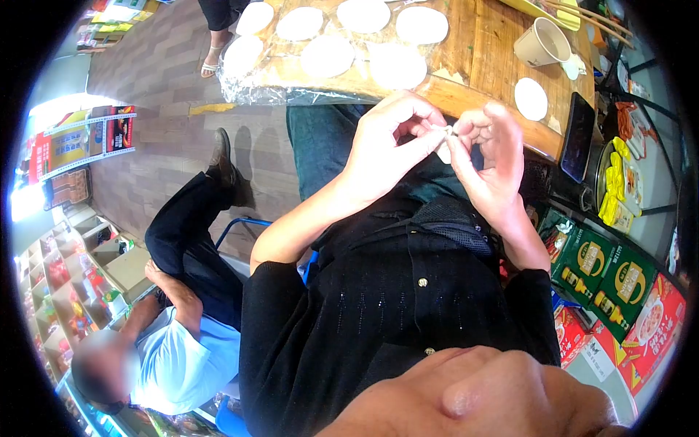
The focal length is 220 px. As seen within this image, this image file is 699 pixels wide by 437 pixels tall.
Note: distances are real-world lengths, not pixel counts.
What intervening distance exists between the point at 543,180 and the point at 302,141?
3.094ft

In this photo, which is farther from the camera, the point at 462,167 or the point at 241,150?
the point at 241,150

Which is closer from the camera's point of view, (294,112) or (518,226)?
(518,226)

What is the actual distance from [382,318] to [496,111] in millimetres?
224

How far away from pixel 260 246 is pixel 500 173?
0.328 m

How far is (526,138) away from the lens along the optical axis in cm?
25.4

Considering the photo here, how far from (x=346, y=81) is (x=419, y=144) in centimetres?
17.1

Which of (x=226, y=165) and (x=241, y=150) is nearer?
(x=226, y=165)

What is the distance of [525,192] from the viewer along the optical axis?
73.4cm

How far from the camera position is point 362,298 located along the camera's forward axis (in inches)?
9.73

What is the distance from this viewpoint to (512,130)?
12.7 centimetres

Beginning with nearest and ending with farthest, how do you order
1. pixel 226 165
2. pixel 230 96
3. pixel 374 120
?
1. pixel 374 120
2. pixel 230 96
3. pixel 226 165

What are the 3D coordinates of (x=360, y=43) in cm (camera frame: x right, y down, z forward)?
(0.9, -26.1, 24.8)

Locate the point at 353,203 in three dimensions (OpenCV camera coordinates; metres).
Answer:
(-0.001, -0.020, 0.233)

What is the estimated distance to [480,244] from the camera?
0.319 metres

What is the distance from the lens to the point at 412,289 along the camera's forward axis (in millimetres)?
249

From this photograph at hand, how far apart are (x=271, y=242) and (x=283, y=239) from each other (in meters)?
0.027

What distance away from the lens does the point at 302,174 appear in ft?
1.362

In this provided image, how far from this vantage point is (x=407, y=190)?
0.416 metres

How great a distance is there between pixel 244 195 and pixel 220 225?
0.956 feet

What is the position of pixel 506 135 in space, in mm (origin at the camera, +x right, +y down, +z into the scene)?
(117, -67, 135)

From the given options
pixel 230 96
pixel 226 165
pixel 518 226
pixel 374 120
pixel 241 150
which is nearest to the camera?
pixel 374 120

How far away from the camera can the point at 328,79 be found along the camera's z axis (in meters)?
0.277
